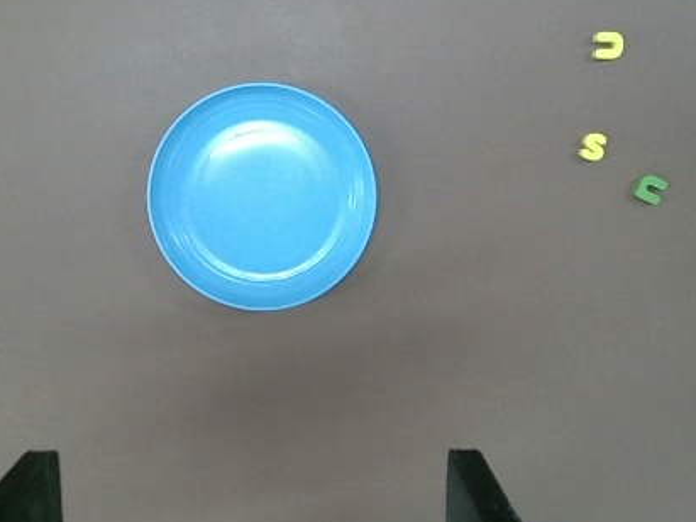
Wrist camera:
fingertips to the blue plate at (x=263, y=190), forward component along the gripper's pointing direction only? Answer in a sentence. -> The blue plate at (x=263, y=190) lies ahead of the gripper tips, along the gripper axis, by 16.8 inches.
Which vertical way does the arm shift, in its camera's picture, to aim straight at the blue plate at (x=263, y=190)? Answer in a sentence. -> To point straight at the blue plate at (x=263, y=190), the robot's hand shifts in its camera picture up.
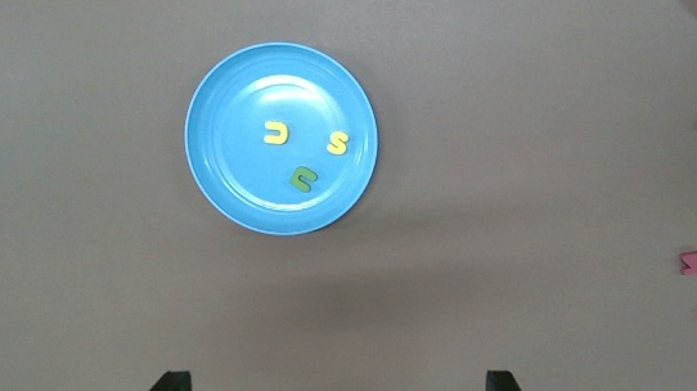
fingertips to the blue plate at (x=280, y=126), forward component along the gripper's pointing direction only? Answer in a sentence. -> The blue plate at (x=280, y=126) lies ahead of the gripper tips, along the gripper axis, by 14.5 inches.
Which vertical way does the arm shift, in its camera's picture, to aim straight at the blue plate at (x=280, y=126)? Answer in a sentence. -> To point straight at the blue plate at (x=280, y=126), the robot's hand shifts in its camera picture up.
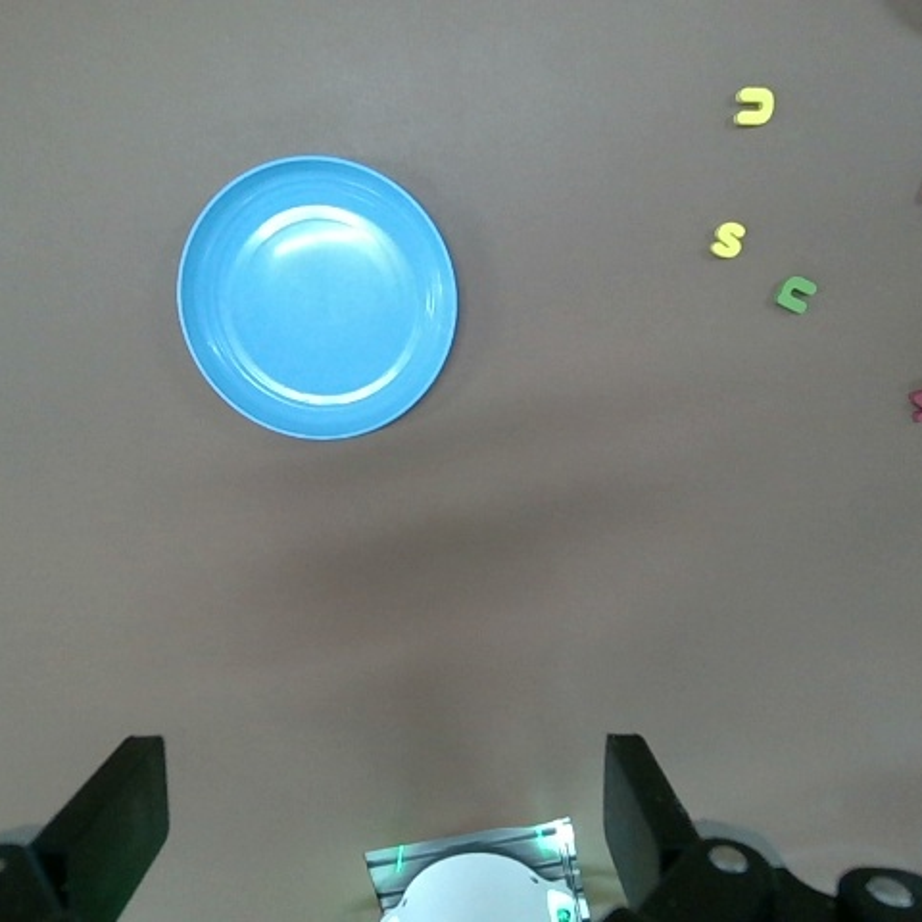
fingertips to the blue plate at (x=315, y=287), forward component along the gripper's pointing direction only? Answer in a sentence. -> The blue plate at (x=315, y=287) lies ahead of the gripper tips, along the gripper axis, by 15.4 inches.
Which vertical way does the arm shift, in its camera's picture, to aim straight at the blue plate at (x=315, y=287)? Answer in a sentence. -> To point straight at the blue plate at (x=315, y=287), the robot's hand shifts in its camera picture up.
